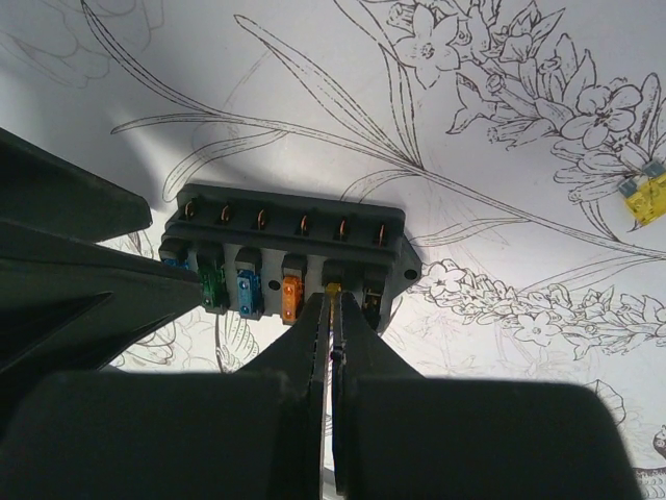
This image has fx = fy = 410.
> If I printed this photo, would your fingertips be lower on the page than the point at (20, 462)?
no
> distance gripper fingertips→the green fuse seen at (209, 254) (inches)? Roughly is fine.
2 in
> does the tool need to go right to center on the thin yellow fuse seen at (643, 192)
yes
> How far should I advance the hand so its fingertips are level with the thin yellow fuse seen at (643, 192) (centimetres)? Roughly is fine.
3 cm
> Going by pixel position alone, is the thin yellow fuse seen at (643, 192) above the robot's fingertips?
yes
